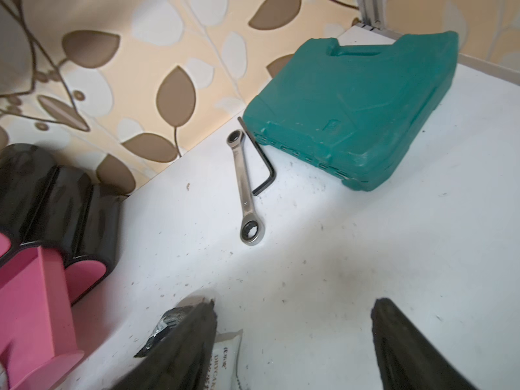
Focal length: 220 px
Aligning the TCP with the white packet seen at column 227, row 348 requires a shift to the left.
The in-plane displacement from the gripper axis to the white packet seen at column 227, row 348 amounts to 6.7cm to the left and 15.6cm down.
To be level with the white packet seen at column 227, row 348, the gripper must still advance 7.5cm.
